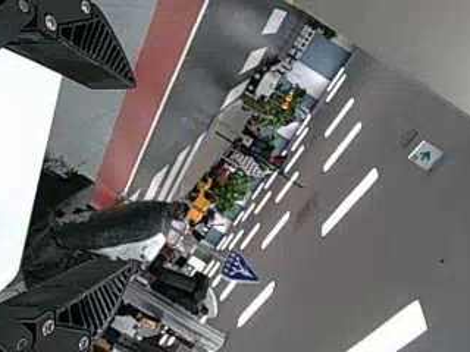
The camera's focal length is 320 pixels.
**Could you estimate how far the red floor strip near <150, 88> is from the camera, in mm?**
Roughly 2984 millimetres

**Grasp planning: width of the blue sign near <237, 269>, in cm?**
Roughly 35.0 centimetres

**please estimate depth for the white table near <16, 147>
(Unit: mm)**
Roughly 511 millimetres

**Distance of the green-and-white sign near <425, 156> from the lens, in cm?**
Roughly 303.8 centimetres

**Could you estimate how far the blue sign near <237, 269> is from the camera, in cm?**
Roughly 382.4 centimetres

